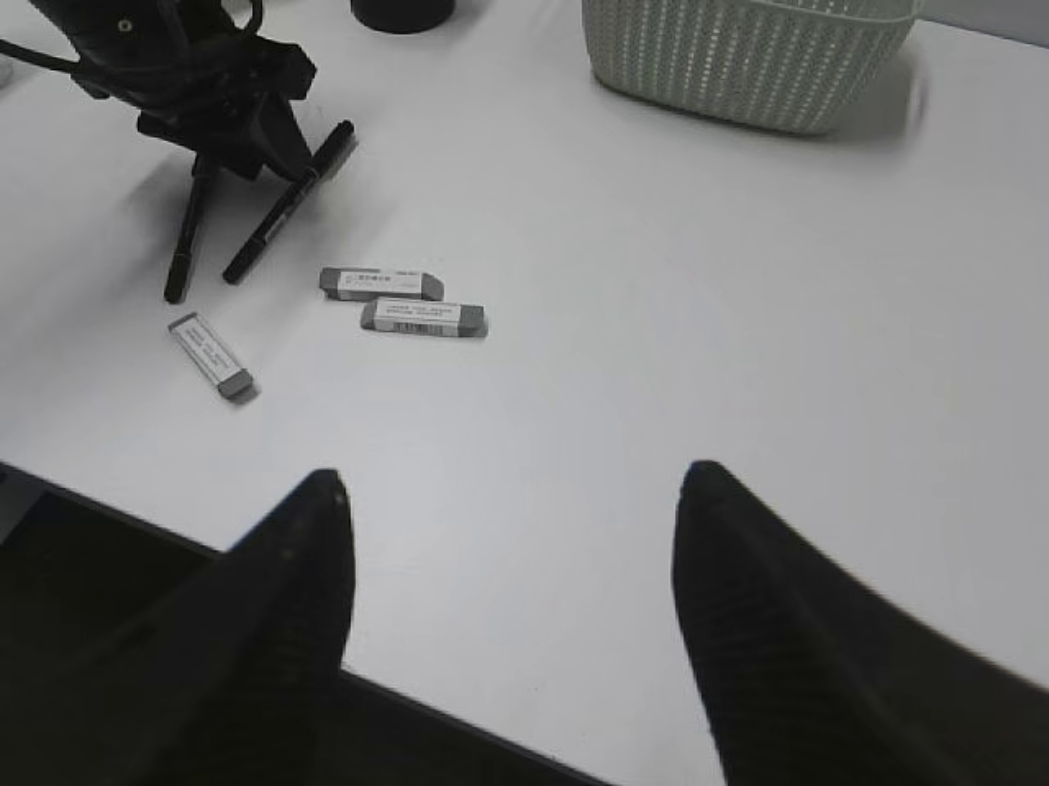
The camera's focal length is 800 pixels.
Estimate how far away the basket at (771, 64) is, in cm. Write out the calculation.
Real size ≈ 17.2 cm
Edge pixels: (594, 67), (880, 67)
Size in pixels = 880 − 594 = 286 px
Distance from the camera = focal length × real size ÷ size in pixels = 800 × 17.2 ÷ 286 = 48.1 cm
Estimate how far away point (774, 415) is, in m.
0.390
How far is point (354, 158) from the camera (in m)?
0.486
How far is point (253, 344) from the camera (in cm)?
40.3
